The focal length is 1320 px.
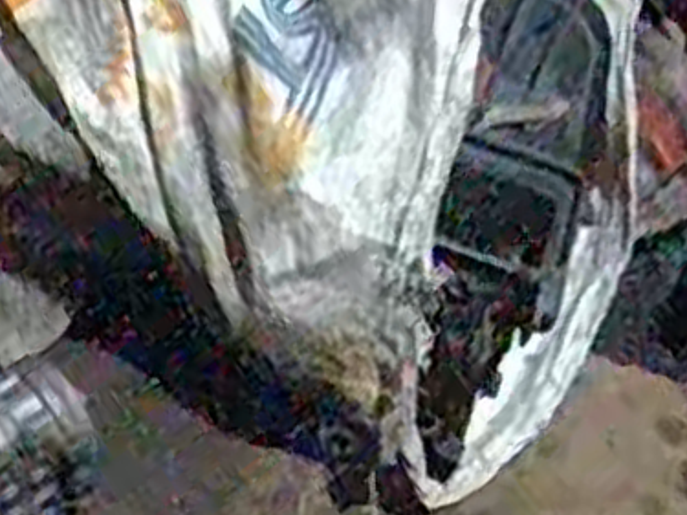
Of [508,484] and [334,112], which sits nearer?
[334,112]

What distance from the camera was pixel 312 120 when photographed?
3.091 ft

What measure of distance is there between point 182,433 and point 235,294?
0.463 feet

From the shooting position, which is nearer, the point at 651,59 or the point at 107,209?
the point at 107,209

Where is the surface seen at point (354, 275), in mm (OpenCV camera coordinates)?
(8, 13, 943)

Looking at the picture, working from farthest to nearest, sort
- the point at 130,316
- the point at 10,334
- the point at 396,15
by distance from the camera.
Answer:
the point at 10,334
the point at 130,316
the point at 396,15

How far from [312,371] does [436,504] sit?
15.2cm

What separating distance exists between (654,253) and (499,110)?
8.85 inches

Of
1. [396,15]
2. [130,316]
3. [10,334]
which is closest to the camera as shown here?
[396,15]

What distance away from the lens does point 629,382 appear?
1.168m

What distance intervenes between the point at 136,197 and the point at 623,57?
40.8 centimetres

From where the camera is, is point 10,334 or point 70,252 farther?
point 10,334

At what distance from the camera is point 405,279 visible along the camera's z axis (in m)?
0.926

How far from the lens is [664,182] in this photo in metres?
1.231

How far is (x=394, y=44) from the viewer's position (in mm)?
933

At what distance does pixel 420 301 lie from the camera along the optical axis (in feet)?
3.048

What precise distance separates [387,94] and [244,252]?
15.5 centimetres

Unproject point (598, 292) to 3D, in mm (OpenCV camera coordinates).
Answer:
(208, 29, 1096)

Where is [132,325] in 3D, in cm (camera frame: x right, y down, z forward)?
(-16.7, 5.4, 103.6)

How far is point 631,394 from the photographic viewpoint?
3.797ft

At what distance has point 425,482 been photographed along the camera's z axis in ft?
3.295

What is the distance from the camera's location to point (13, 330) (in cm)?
114.5

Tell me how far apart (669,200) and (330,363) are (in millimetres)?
419
